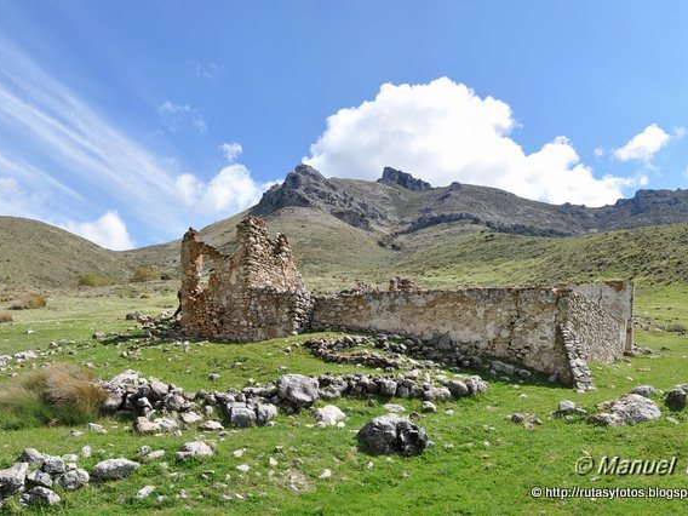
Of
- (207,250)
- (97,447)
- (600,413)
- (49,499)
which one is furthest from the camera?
(207,250)

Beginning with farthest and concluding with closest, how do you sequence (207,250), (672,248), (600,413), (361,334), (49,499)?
1. (672,248)
2. (207,250)
3. (361,334)
4. (600,413)
5. (49,499)

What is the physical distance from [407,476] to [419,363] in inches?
264

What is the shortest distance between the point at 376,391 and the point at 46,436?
6662 mm

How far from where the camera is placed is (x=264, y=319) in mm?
19149

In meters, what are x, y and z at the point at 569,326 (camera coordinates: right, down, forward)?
(6.91, 2.10, 15.25)

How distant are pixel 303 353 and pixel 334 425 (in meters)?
5.78

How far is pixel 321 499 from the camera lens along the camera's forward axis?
23.8 ft

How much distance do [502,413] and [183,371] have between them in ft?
28.5

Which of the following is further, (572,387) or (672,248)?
(672,248)

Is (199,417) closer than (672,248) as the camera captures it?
Yes

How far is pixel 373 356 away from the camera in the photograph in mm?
14651

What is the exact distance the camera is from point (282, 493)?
7.35m

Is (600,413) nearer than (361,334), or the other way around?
(600,413)

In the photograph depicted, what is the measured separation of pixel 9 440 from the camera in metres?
8.86

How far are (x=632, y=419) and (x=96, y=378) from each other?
11.6 m

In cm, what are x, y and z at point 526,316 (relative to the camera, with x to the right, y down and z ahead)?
(574, 185, 1573)

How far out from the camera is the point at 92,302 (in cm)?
3785

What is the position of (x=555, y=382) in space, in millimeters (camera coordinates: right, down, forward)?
(6170, 3628, 14569)

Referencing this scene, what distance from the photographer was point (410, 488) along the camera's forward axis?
7658mm

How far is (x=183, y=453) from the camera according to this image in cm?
792

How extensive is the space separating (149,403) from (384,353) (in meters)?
7.30

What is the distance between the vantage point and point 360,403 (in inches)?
451
